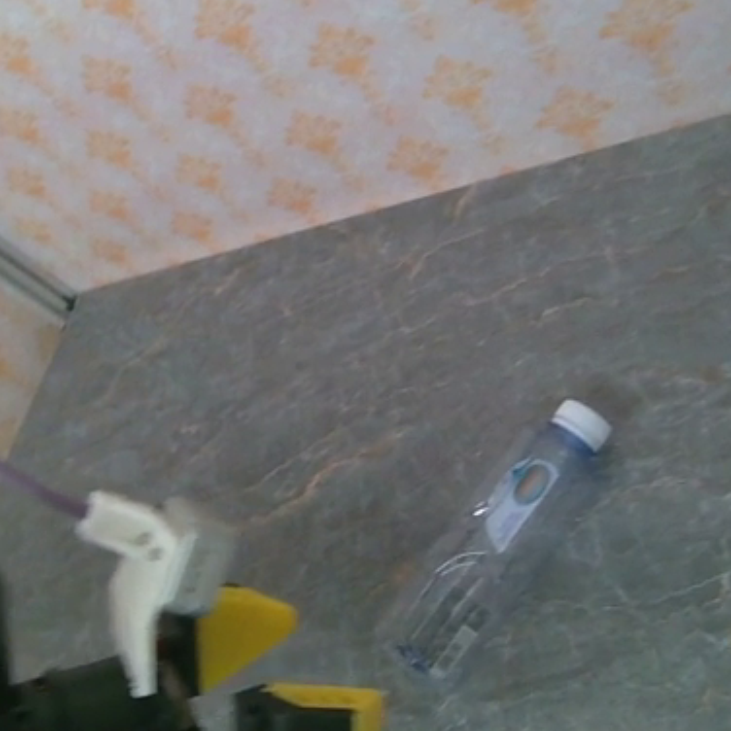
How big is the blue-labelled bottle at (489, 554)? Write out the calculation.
Physical size ≈ 17.6 cm
Endpoints: (406, 663), (596, 415)
Size in the image = sqrt((596 - 406)^2 + (663 - 415)^2) = 312 px
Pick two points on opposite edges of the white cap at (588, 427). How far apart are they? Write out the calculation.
Physical size ≈ 3.2 cm
Endpoints: (559, 406), (605, 439)
Size in the image = sqrt((605 - 559)^2 + (439 - 406)^2) = 57 px
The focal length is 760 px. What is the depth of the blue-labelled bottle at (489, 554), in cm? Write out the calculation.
Distance = focal length * physical size / size in the image = 760 * 17.6 / 312 = 42.9 cm
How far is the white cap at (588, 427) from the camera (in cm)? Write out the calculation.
Distance = focal length * physical size / size in the image = 760 * 3.2 / 57 = 42.7 cm
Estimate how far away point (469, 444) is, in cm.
52.4
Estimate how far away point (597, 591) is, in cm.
42.3
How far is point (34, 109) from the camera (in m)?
0.725
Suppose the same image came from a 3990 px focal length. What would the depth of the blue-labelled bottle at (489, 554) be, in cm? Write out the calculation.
Distance = focal length * physical size / size in the image = 3990 * 17.6 / 312 = 225.1 cm
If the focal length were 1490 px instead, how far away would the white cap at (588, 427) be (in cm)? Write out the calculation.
Distance = focal length * physical size / size in the image = 1490 * 3.2 / 57 = 83.6 cm
